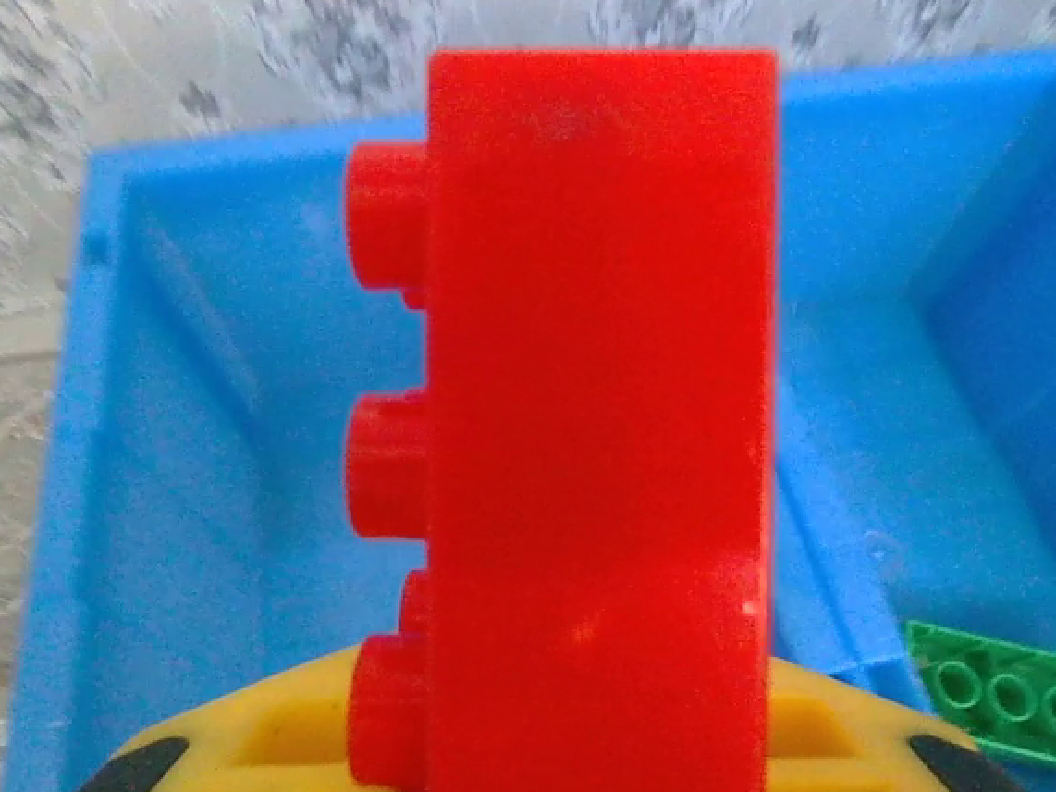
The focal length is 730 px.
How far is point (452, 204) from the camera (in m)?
0.044
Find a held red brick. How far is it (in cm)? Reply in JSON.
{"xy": [590, 411], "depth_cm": 4.5}
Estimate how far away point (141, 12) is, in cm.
22.6
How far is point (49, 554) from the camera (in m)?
0.141
